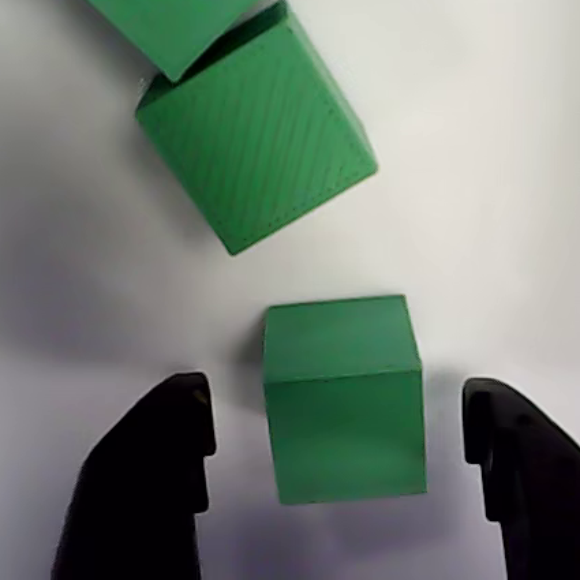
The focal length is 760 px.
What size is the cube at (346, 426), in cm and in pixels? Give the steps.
Actual span ≈ 3.0 cm
Edges: (335, 302), (353, 498)
Apparent span = √((353 - 335)² + (498 - 302)²) = 197 px
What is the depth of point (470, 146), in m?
0.106
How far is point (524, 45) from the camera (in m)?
0.101
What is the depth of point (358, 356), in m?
0.102
